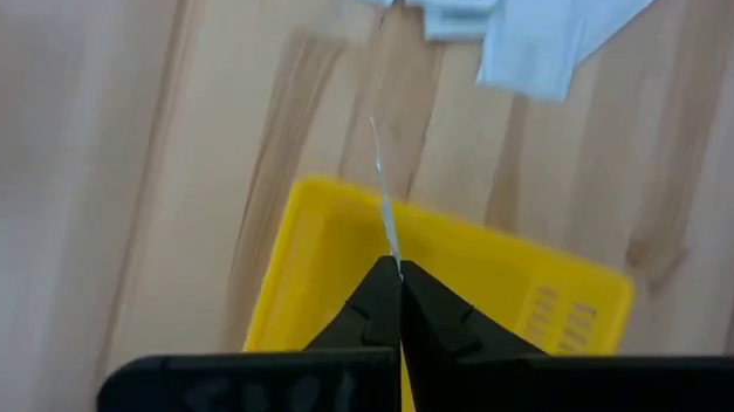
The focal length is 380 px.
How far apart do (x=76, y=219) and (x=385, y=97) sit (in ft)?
0.563

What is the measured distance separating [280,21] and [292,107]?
45 mm

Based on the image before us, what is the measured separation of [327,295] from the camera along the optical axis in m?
0.203

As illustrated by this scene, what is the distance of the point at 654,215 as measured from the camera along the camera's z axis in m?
0.222

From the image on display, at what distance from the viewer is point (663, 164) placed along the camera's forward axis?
8.72 inches

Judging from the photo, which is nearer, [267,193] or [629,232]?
[267,193]

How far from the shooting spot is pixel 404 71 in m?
0.206

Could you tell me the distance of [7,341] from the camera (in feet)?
0.624

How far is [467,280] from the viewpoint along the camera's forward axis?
20.8cm

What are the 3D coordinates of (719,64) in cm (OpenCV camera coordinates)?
(20.8, -8.3, 22.3)

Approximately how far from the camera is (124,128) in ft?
0.632

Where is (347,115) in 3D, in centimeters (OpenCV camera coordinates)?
(-1.1, -4.8, 20.3)

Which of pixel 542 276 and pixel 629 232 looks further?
pixel 629 232

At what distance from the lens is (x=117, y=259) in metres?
0.194

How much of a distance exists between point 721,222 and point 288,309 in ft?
0.855

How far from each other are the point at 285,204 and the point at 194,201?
0.152ft
